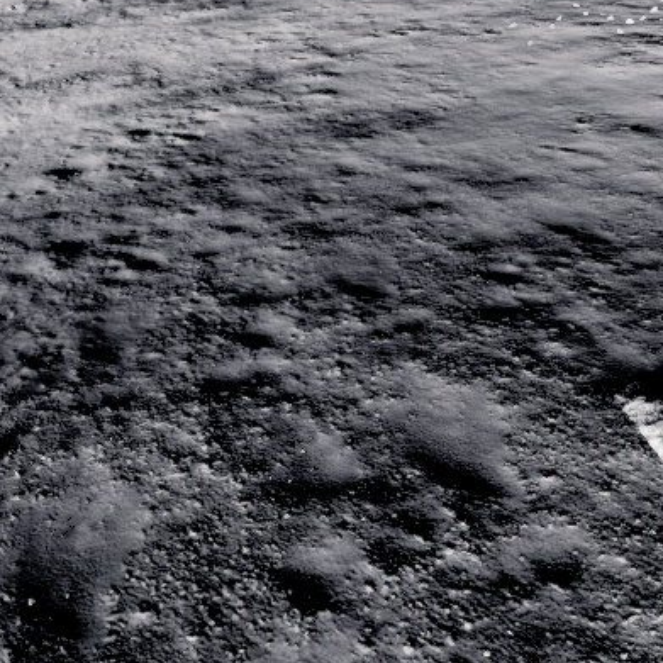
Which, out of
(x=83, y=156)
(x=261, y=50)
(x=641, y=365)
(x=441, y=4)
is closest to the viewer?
(x=641, y=365)

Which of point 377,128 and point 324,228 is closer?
point 324,228

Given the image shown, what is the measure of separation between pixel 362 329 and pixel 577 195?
5.90 metres

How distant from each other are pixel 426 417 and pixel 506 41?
1920cm

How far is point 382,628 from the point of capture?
4.57 metres

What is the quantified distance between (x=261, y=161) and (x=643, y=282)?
10154 mm

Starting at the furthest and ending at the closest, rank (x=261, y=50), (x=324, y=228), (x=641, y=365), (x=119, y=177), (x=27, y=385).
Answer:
(x=261, y=50), (x=119, y=177), (x=324, y=228), (x=27, y=385), (x=641, y=365)

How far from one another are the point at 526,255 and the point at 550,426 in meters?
4.09

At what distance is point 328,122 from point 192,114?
207 inches

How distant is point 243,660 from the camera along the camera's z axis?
4557 mm

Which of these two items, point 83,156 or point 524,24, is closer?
point 83,156

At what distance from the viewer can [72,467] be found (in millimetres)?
6722

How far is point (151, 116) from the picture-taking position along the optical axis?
19658mm

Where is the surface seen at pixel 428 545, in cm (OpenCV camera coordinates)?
(96, 209, 512)

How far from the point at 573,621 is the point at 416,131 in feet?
43.5

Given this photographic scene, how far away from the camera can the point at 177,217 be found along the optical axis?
41.2 feet

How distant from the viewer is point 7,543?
5960 millimetres

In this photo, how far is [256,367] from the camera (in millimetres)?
7767

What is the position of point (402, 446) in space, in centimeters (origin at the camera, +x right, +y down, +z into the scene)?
(85, 135, 616)

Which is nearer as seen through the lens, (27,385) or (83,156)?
(27,385)

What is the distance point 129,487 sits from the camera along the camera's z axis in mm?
6330

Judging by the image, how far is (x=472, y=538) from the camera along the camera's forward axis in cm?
508

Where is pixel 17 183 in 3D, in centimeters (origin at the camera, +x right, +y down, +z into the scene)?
(-850, -400, 1630)
